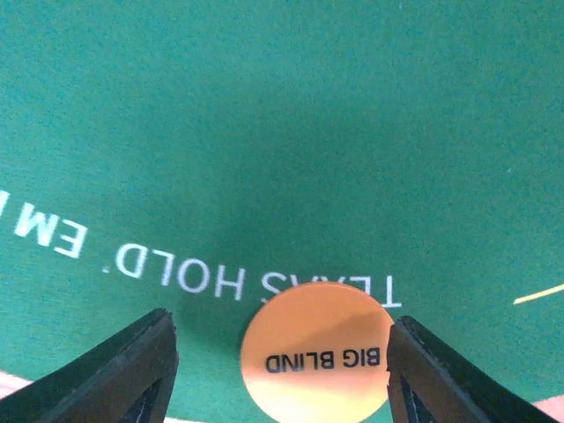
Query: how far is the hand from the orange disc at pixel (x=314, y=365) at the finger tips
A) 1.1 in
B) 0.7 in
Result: B)
